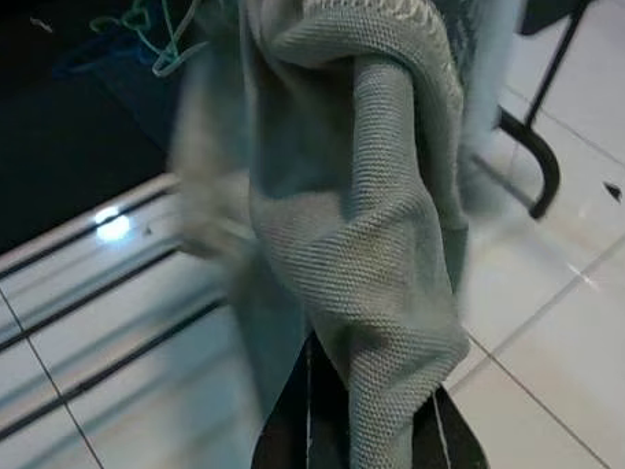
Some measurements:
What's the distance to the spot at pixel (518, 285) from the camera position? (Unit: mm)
984 millimeters
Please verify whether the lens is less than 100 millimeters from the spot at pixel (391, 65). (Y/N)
Y
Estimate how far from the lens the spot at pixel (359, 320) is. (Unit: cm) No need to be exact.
7 centimeters
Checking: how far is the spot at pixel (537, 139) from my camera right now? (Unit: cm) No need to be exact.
99 centimeters
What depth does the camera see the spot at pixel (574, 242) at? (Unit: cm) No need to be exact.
105 centimeters
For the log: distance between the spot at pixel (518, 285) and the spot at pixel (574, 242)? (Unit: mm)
168 millimeters
